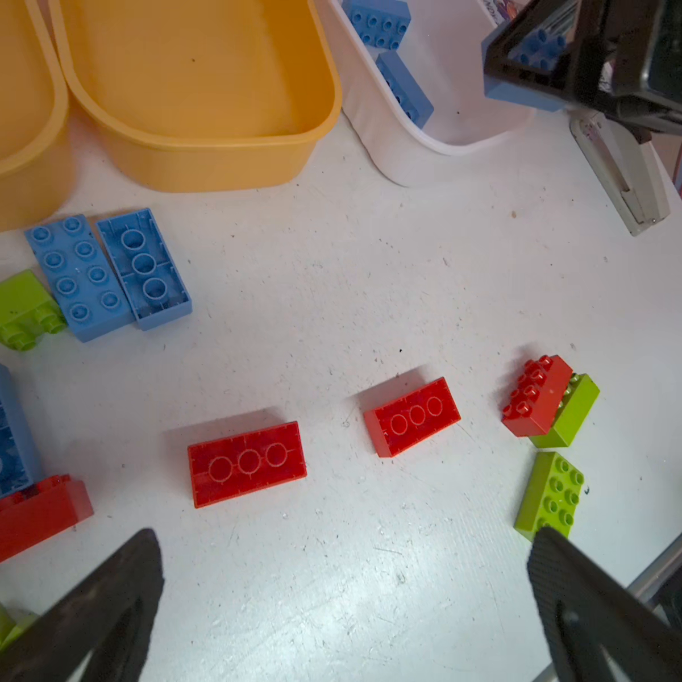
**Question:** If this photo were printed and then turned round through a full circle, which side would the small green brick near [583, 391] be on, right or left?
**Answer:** Right.

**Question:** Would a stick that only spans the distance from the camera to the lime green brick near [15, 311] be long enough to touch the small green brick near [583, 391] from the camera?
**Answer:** No.

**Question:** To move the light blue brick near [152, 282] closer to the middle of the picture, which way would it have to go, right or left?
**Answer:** Right.

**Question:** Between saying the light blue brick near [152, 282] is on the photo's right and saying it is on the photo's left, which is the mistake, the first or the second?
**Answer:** The first.

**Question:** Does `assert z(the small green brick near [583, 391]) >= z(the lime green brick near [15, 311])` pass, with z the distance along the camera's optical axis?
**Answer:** Yes.

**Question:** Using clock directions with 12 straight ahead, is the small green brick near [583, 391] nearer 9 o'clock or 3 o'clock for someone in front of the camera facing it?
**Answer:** 9 o'clock.

